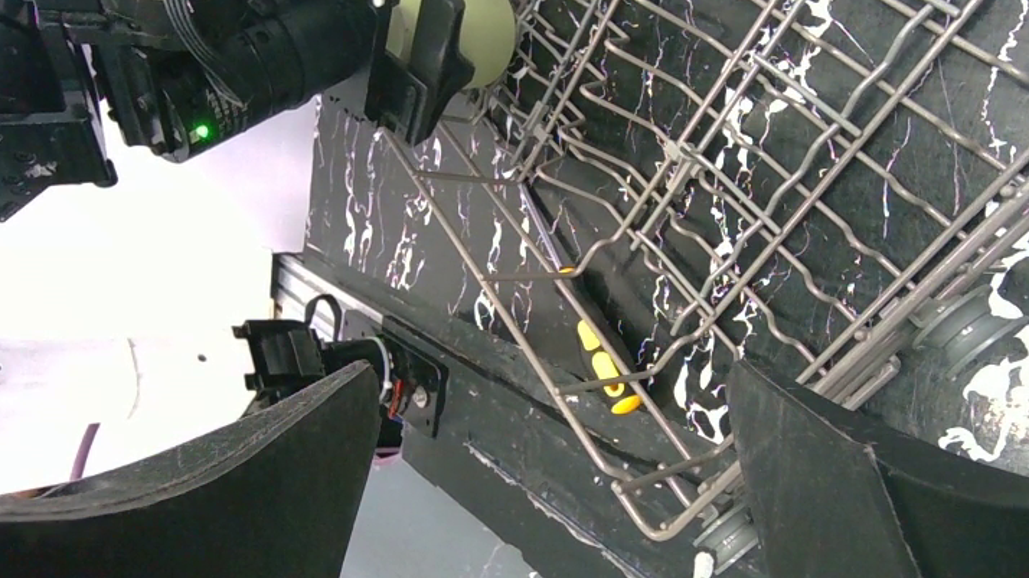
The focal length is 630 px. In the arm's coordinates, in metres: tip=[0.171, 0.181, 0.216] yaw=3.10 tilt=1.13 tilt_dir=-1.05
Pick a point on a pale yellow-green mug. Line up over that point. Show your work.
Pale yellow-green mug: pixel (487, 25)
Going straight down, the gripper lands at: (867, 326)
Error right in the image ≈ -0.241 m
Error up in the image ≈ 0.203 m
Image right, in the arm's axes = (cos(yaw), sin(yaw)) = (cos(3.10), sin(3.10)) = (-0.999, 0.042)
Image up, in the arm's axes = (-sin(yaw), cos(yaw)) = (-0.042, -0.999)
Move = error right × image right + error up × image up = -0.241 × (-0.999, 0.042) + 0.203 × (-0.042, -0.999) = (0.232, -0.213) m
New position = tip + move = (0.171, 0.181) + (0.232, -0.213) = (0.403, -0.032) m
Length of the move = √(0.232² + (-0.213)²) = 0.315 m
Lined up to begin with (within 0.02 m)? 0.315 ≥ 0.02, so no
